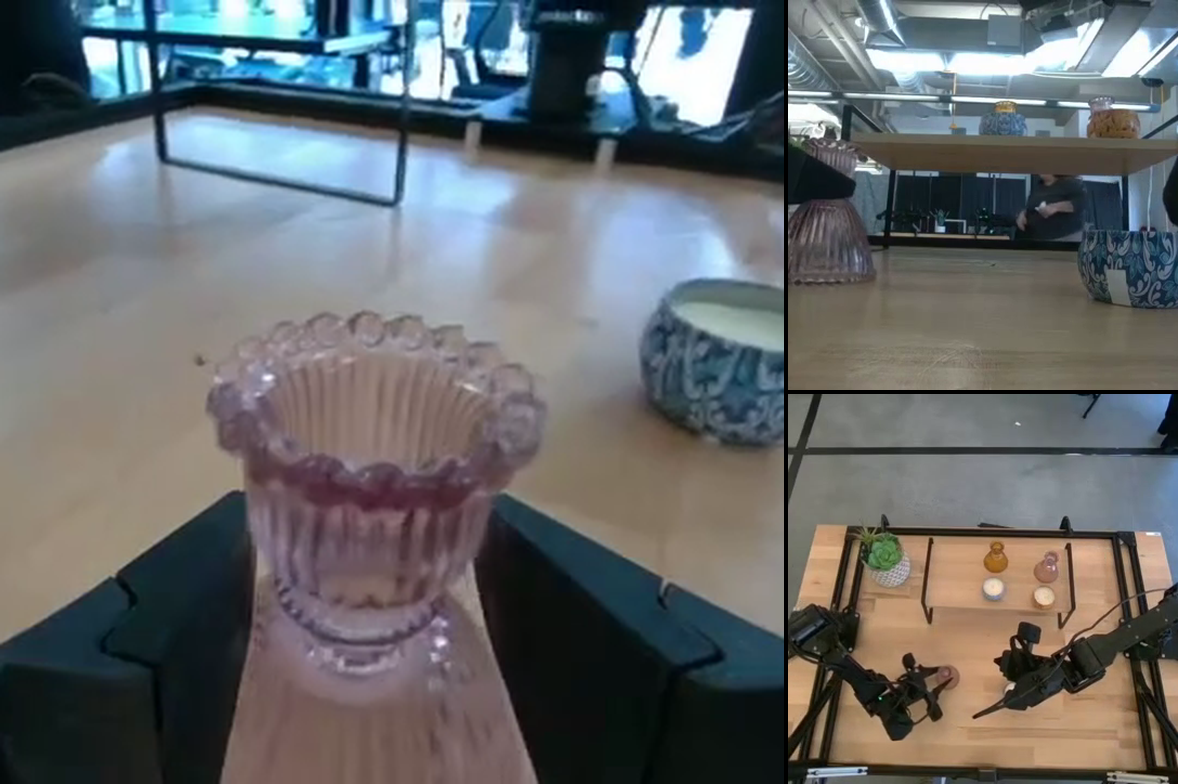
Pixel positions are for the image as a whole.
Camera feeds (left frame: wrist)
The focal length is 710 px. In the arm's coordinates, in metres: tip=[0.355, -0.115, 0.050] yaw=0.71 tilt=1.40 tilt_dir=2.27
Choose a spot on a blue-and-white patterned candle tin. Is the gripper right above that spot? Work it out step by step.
Blue-and-white patterned candle tin: at (750, 362)
Going straight down, the gripper lands at: (331, 746)
Offset right in the image: about 0.124 m
Offset up in the image: about 0.100 m
Image right, in the arm's axes = (cos(yaw), sin(yaw)) = (cos(0.71), sin(0.71)) = (0.758, 0.652)
Image up, in the arm's axes = (-sin(yaw), cos(yaw)) = (-0.652, 0.758)
Move = offset right * image right + offset up * image up = 0.124 * (0.758, 0.652) + 0.100 * (-0.652, 0.758) = (0.029, 0.157) m
New position = tip + move = (0.355, -0.115) + (0.029, 0.157) = (0.384, 0.042) m
Distance to move = sqrt(0.029^2 + 0.157^2) = 0.160 m
Lined up (within 0.02 m)? 0.160 >= 0.02, so no
